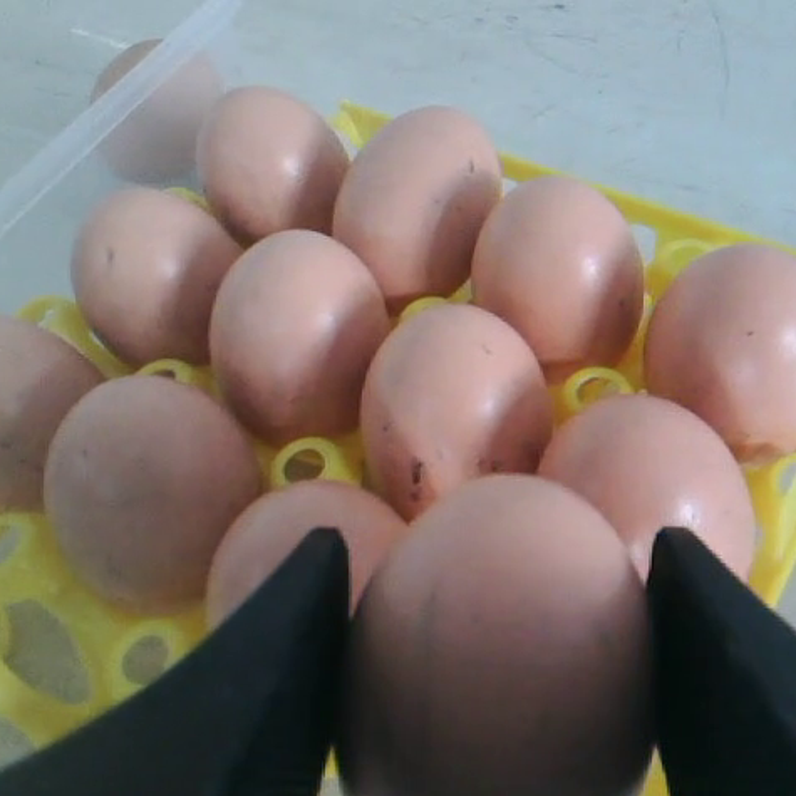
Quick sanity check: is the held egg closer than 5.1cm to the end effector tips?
Yes
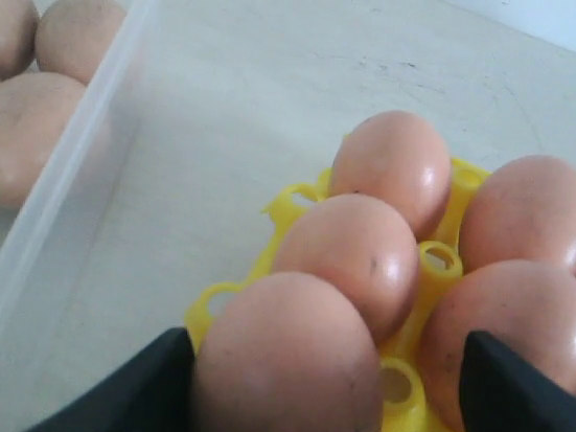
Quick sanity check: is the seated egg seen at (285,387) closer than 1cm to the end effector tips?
No
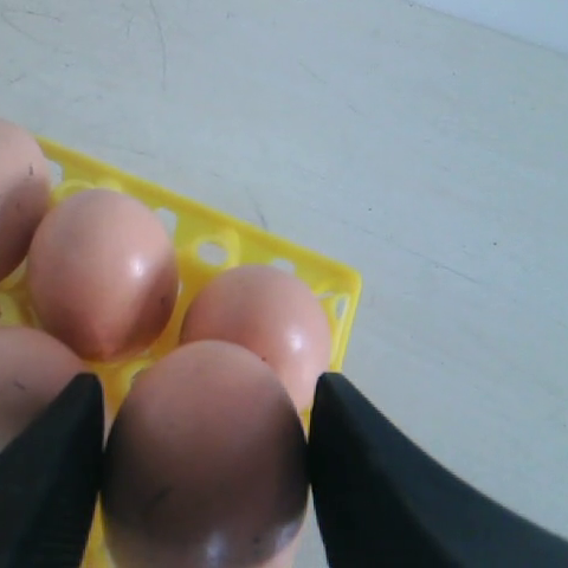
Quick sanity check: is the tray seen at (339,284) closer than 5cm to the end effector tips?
No
